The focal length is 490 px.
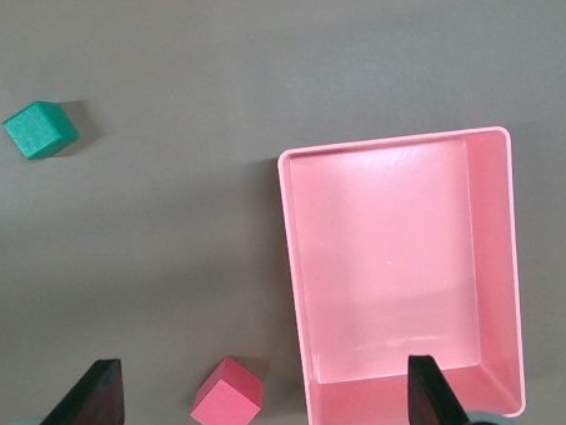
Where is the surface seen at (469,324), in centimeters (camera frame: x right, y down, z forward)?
(23.9, 14.3, 61.9)

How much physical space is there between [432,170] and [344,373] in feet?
0.93

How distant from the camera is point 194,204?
1.976 ft

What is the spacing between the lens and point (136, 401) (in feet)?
2.12

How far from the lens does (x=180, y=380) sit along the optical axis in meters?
0.64

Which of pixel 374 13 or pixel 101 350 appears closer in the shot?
pixel 374 13

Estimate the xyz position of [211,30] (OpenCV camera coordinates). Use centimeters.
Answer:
(-8.5, -21.7, 56.7)

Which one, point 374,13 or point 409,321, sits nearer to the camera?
point 374,13

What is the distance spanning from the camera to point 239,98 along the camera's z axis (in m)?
0.58

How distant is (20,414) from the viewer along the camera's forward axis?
0.65m

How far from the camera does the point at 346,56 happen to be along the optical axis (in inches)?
22.40

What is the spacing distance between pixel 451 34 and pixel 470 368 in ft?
1.38

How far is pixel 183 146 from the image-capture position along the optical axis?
0.59m

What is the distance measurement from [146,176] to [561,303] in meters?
0.55

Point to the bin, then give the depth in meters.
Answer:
[495,263], 0.549 meters

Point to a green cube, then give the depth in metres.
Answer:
(40, 130), 0.541 metres

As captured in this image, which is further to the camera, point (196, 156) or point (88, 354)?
point (88, 354)

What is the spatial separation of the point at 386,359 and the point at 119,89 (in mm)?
476

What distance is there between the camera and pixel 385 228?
1.969ft
